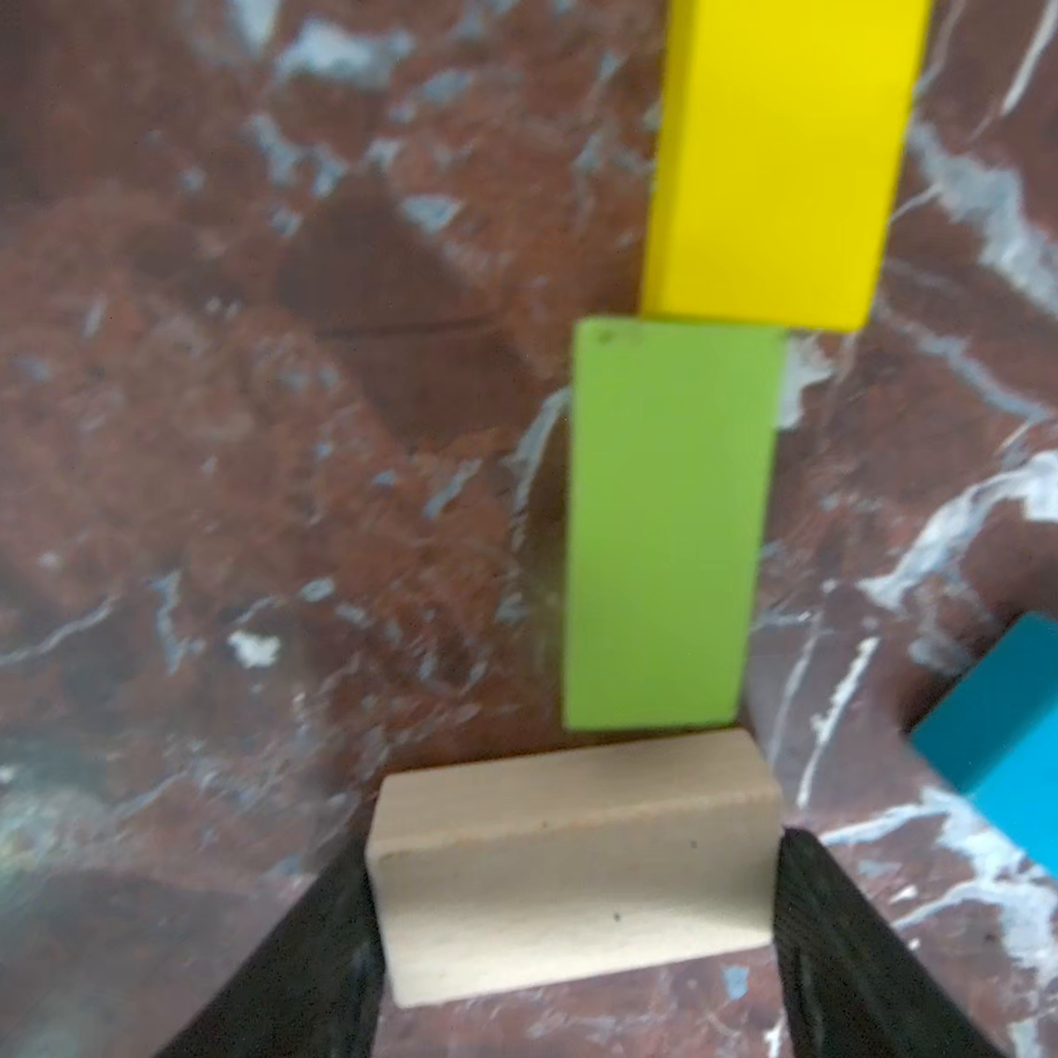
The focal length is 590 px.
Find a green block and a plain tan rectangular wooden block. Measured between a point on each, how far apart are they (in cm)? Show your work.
Green block: at (677, 387), depth ≈ 6.9 cm
Plain tan rectangular wooden block: at (571, 865), depth ≈ 8.4 cm
Difference in the image plane ≈ 6.1 cm
Depth difference = 8.4 − 6.9 = 1.5 cm
Total distance = √(difference in the image plane² + depth difference²) = √(6.1² + 1.5²) = 6.3 cm
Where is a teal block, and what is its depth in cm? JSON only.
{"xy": [1047, 736], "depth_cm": 9.0}
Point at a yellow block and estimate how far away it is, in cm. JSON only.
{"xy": [789, 78], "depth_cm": 6.2}
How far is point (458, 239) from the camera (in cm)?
7.3
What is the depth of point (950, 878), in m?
0.117
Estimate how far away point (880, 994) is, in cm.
6.4
